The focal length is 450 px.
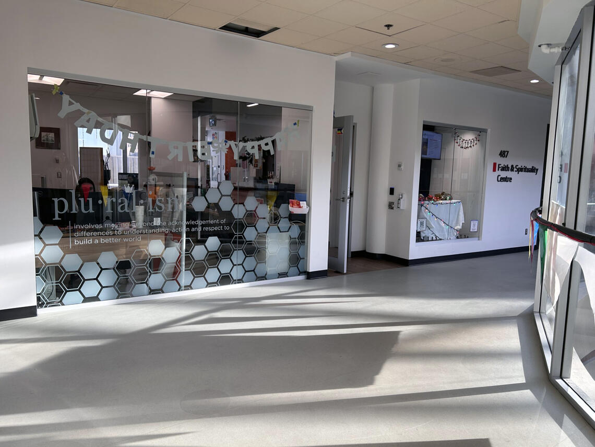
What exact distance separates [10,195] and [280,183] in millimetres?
2949

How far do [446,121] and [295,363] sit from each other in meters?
5.45

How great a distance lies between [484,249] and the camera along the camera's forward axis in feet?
27.5

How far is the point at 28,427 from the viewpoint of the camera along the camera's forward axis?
2.56m

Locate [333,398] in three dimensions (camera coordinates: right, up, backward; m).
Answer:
(0.24, -1.16, -2.98)

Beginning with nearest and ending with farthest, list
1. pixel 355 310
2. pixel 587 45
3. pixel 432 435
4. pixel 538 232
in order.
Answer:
pixel 432 435, pixel 587 45, pixel 538 232, pixel 355 310

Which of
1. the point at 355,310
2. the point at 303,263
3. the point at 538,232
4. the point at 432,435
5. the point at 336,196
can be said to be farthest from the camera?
the point at 336,196

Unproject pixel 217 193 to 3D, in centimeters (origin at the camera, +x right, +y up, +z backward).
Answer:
(-94, 35, -527)

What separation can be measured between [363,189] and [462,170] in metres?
1.88

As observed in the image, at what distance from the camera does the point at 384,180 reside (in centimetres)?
759

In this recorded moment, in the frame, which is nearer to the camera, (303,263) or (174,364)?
(174,364)

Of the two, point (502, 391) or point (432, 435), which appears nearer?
point (432, 435)

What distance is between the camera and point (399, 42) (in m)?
5.20

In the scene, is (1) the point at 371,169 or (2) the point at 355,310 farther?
(1) the point at 371,169

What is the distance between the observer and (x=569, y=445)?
2541mm

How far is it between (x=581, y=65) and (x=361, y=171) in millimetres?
4653

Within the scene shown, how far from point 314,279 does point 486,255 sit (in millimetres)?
3965

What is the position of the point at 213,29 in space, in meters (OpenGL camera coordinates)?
(-0.93, 2.14, -4.97)

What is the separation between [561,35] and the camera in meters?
3.69

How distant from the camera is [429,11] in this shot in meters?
4.23

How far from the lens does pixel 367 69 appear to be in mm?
6445

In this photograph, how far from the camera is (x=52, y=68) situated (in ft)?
13.7

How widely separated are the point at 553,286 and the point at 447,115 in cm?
485
